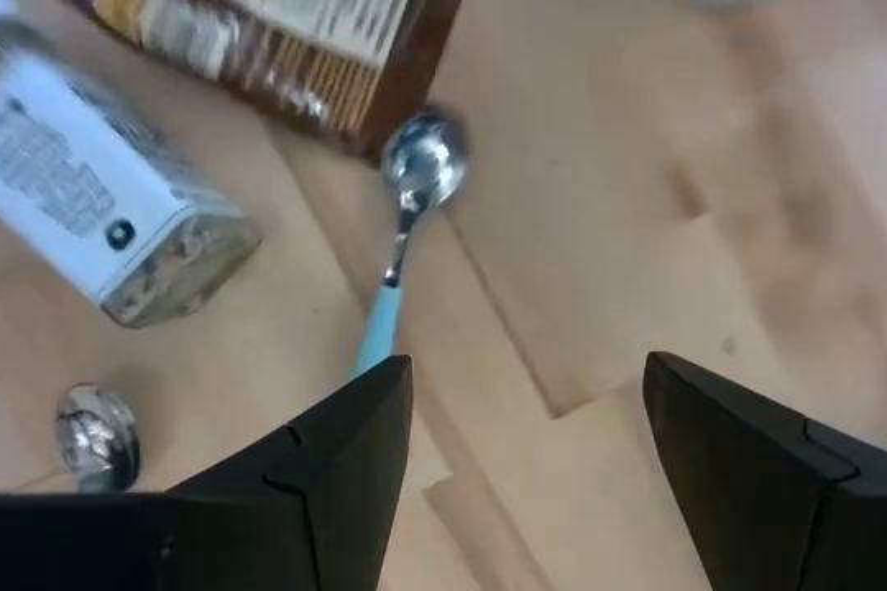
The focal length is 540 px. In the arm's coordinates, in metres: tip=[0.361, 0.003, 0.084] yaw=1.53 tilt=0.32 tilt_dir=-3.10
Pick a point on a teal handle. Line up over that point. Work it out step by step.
Teal handle: pixel (378, 335)
Spot straight below the gripper: (525, 331)
Gap right in the image ≈ -0.052 m
Gap up in the image ≈ 0.000 m
Image right, in the arm's axes = (cos(yaw), sin(yaw)) = (cos(1.53), sin(1.53)) = (0.041, 0.999)
Image up, in the arm's axes = (-sin(yaw), cos(yaw)) = (-0.999, 0.041)
Move = gap right × image right + gap up × image up = -0.052 × (0.041, 0.999) + 0.000 × (-0.999, 0.041) = (-0.002, -0.052) m
Goal = tip + move = (0.361, 0.003) + (-0.002, -0.052) = (0.359, -0.049) m
Distance to move = √((-0.002)² + (-0.052)²) = 0.052 m
Already lined up (within 0.02 m)? 0.052 ≥ 0.02, so no
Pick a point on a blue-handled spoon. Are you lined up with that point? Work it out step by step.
Blue-handled spoon: pixel (424, 153)
Spot straight below the gripper: (525, 331)
Gap right in the image ≈ -0.037 m
Gap up in the image ≈ 0.065 m
Image right, in the arm's axes = (cos(yaw), sin(yaw)) = (cos(1.53), sin(1.53)) = (0.041, 0.999)
Image up, in the arm's axes = (-sin(yaw), cos(yaw)) = (-0.999, 0.041)
Move = gap right × image right + gap up × image up = -0.037 × (0.041, 0.999) + 0.065 × (-0.999, 0.041) = (-0.066, -0.034) m
Goal = tip + move = (0.361, 0.003) + (-0.066, -0.034) = (0.295, -0.031) m
Distance to move = √((-0.066)² + (-0.034)²) = 0.074 m
Lined up (within 0.02 m)? 0.074 ≥ 0.02, so no
